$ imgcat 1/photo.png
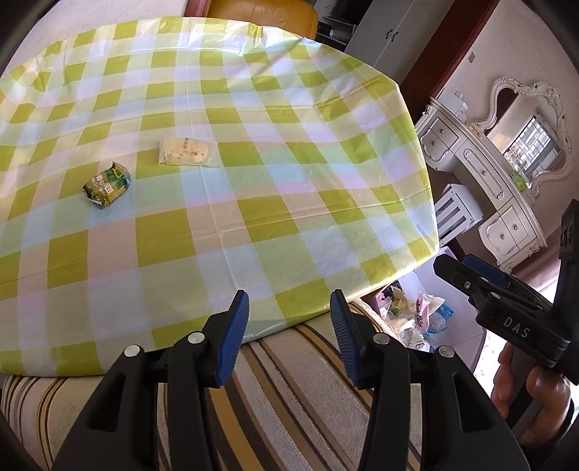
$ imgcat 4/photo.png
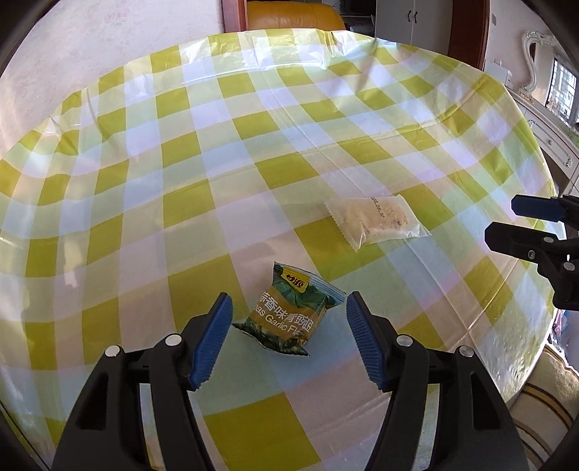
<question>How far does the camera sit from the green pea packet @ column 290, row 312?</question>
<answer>12.6 centimetres.</answer>
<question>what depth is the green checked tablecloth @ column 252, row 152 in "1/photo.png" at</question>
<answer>29.1 centimetres.</answer>
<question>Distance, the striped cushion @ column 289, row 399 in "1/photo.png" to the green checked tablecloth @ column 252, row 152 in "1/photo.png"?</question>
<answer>28.9 centimetres.</answer>
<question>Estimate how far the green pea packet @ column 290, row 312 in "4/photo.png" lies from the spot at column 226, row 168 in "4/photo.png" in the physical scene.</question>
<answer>18.5 centimetres.</answer>
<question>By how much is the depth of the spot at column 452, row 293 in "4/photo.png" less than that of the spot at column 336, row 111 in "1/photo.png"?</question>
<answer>24.5 centimetres.</answer>
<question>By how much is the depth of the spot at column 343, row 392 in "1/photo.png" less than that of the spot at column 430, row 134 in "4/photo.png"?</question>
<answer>15.2 centimetres.</answer>
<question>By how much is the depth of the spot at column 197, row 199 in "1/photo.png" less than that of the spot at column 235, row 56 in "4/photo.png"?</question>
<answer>7.2 centimetres.</answer>
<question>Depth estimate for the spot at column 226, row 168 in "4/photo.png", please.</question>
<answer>24.0 centimetres.</answer>
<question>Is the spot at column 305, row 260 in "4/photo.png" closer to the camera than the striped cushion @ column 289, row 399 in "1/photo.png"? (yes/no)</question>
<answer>No.</answer>
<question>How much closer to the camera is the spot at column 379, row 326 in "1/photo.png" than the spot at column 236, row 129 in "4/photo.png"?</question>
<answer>7.1 centimetres.</answer>
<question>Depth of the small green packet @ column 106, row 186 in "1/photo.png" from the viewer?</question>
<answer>16.3 centimetres.</answer>
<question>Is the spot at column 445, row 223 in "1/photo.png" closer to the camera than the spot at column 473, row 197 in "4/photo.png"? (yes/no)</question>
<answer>No.</answer>
